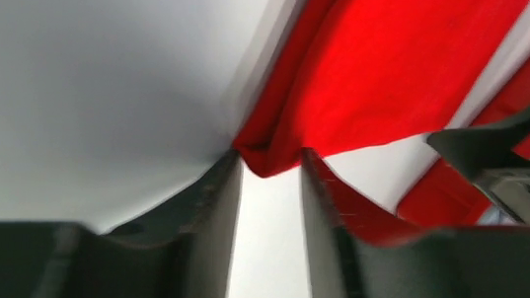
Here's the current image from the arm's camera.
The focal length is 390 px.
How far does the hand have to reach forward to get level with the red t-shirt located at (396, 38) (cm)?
4.5 cm
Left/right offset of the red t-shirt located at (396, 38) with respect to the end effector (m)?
Right 0.056 m
